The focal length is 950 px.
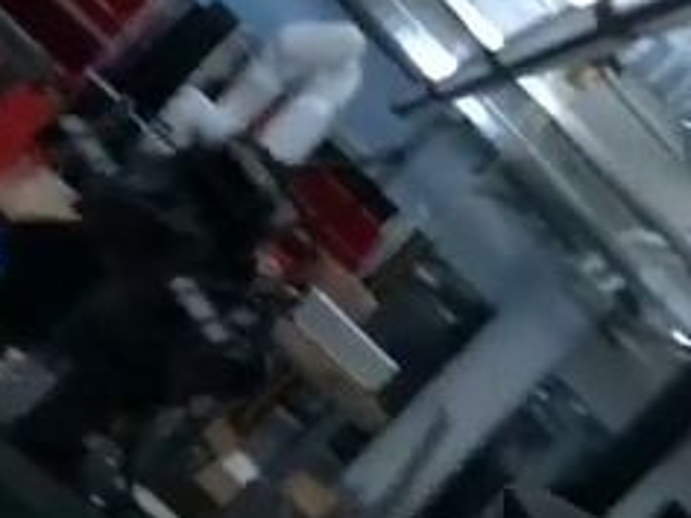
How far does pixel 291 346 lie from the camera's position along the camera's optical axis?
2379 millimetres

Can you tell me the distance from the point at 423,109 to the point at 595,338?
5.207ft

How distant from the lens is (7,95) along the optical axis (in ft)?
7.346

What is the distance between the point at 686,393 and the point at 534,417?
452.2cm

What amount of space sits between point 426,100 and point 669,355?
1.958 metres

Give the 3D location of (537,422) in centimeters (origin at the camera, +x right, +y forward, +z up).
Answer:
(105.2, 517.2, -90.5)

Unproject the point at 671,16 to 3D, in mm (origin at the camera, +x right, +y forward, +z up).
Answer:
(923, 2794, 680)

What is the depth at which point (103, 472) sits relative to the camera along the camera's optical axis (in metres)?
0.758

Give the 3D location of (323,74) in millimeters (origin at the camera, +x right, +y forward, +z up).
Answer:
(-56, 2409, 449)

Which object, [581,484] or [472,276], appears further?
[472,276]

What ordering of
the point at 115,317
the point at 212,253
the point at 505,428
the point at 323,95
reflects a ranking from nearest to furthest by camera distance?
1. the point at 212,253
2. the point at 115,317
3. the point at 323,95
4. the point at 505,428

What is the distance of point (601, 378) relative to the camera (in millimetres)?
5287

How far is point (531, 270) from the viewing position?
5302 millimetres

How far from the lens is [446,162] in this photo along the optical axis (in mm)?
5332

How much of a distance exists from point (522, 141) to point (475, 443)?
1.686 metres

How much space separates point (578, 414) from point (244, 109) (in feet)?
11.150

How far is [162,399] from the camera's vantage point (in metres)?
0.742

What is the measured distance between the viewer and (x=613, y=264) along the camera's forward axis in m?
5.266

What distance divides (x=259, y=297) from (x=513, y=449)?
4.734 meters

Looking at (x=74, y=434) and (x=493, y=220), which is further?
(x=493, y=220)

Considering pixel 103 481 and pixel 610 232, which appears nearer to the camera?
pixel 103 481

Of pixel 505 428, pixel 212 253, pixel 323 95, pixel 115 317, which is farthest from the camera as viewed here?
pixel 505 428

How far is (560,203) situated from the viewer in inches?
210.30
